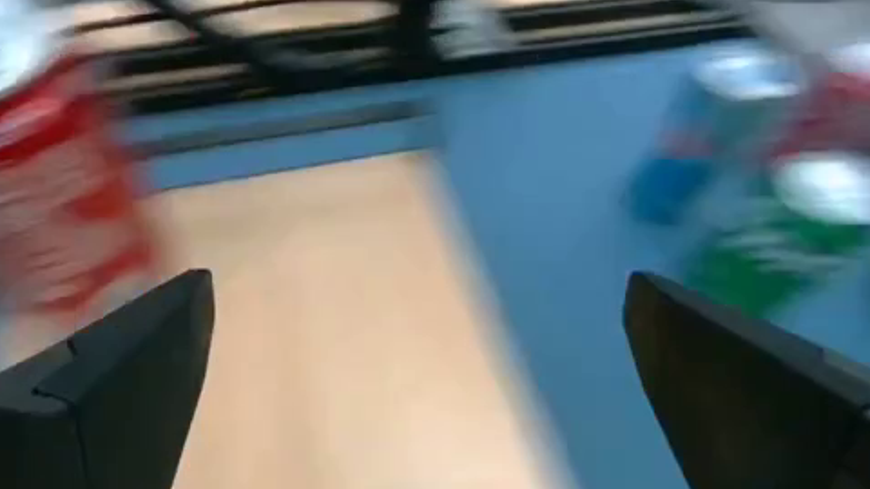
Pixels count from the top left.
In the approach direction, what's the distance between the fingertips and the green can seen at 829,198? 21.4 cm
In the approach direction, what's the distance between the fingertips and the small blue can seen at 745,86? 28.2 cm
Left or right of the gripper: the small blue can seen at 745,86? right
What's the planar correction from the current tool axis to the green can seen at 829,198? right by 24.9 cm and down by 5.9 cm
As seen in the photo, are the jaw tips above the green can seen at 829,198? no
